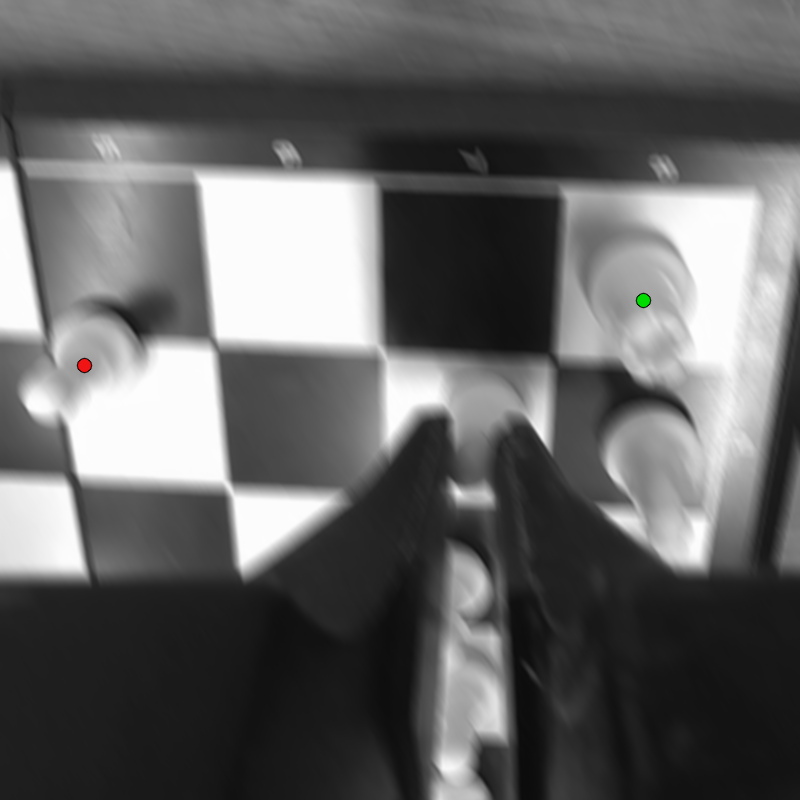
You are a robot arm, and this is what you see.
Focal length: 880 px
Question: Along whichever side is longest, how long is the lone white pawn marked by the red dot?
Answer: 0.9 inches

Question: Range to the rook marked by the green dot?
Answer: 5.4 inches

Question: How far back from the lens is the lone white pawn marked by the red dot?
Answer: 6.0 inches

